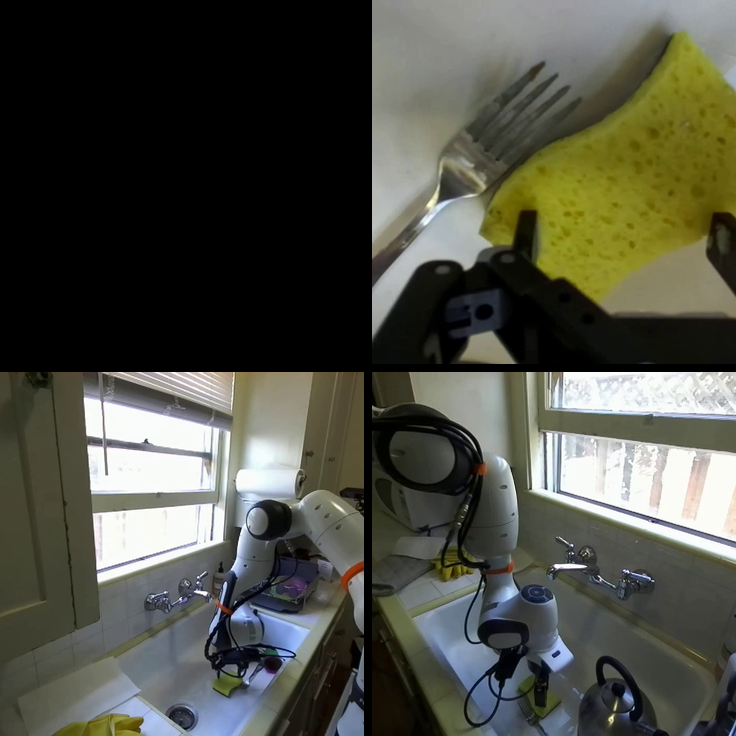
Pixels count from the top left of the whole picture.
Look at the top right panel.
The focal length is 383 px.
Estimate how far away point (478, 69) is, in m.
0.16
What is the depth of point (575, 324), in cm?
8.4
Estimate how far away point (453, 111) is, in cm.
16.2
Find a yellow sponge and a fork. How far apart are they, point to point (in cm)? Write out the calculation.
Yellow sponge: at (631, 172), depth ~ 15.6 cm
Fork: at (456, 178), depth ~ 17.2 cm
Offset in the image plane ~ 7.5 cm
Depth offset = 17.2 - 15.6 = 1.6 cm
Total distance = sqrt(offset in the image plane**2 + depth offset**2) = sqrt(7.5**2 + 1.6**2) = 7.7 cm
